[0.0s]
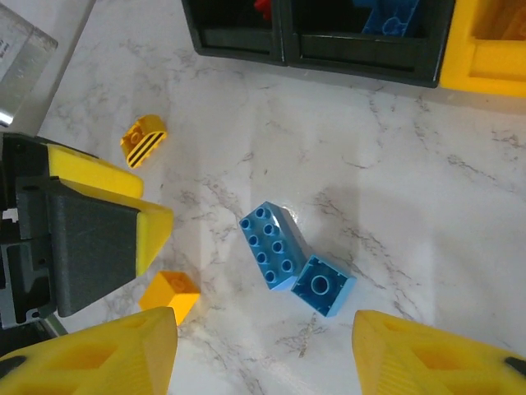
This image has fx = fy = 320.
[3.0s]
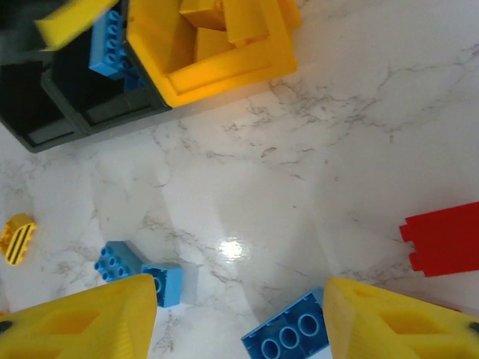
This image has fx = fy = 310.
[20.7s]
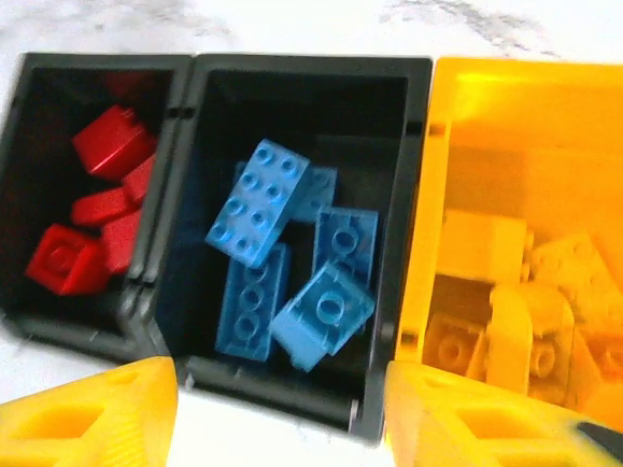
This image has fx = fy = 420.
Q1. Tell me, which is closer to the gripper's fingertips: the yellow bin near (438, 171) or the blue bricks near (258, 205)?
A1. yellow bin

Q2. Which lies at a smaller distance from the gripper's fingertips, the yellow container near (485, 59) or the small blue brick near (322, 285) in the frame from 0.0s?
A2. small blue brick

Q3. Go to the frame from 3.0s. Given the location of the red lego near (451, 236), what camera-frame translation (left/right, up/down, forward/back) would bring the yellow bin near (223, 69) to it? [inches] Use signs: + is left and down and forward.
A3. (-4.7, 4.4, -3.4)

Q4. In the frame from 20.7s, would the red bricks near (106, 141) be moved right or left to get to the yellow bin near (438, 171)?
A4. right

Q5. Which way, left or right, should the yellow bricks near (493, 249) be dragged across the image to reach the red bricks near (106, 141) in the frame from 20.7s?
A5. left

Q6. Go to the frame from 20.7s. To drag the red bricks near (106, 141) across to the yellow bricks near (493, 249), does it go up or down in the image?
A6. down

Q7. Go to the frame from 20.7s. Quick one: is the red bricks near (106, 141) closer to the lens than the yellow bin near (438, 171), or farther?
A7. farther

